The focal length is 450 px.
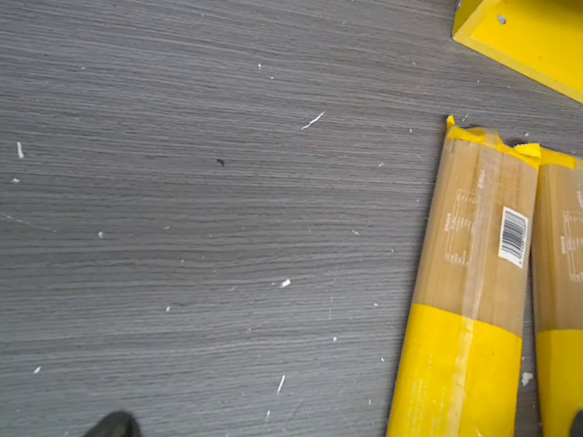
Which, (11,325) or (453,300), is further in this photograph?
(453,300)

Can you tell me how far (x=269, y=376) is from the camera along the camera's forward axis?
0.933ft

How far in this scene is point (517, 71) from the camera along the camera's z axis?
0.397m

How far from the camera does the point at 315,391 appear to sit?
28.8 centimetres

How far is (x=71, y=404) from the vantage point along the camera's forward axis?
26.1 cm

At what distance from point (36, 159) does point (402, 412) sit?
0.269m

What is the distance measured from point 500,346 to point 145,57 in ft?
1.013

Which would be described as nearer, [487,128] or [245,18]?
[245,18]

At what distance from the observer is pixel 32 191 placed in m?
0.283

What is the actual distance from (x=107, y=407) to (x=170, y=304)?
58 mm

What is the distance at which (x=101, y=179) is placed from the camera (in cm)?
29.3

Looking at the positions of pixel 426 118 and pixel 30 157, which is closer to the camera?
pixel 30 157

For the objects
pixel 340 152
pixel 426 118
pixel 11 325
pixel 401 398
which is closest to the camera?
pixel 11 325

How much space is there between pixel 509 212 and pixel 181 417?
257 millimetres

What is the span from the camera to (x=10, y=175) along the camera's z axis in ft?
0.928

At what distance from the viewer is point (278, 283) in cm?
30.0

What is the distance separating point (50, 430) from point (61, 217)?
0.107 metres

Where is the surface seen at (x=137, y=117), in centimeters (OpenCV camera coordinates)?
(-10.0, -6.4, 30.7)

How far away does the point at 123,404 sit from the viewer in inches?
10.46

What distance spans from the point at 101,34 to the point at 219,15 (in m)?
0.084

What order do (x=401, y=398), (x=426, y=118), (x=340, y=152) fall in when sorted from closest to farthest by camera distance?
(x=401, y=398) → (x=340, y=152) → (x=426, y=118)

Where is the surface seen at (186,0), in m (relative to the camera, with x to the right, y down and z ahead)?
(-0.077, -0.156, 0.338)

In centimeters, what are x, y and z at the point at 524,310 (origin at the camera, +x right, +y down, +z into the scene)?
(18.7, 6.8, 33.7)
